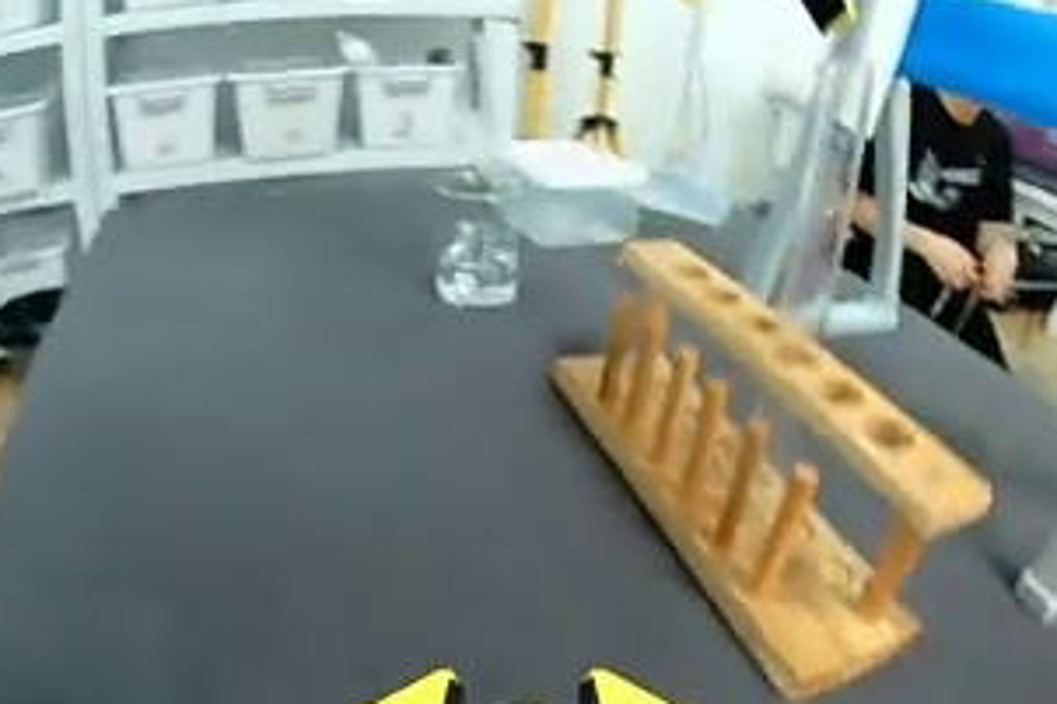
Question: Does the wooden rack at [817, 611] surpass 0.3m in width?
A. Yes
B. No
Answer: B

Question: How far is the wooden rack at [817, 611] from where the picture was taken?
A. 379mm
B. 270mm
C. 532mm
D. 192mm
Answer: B

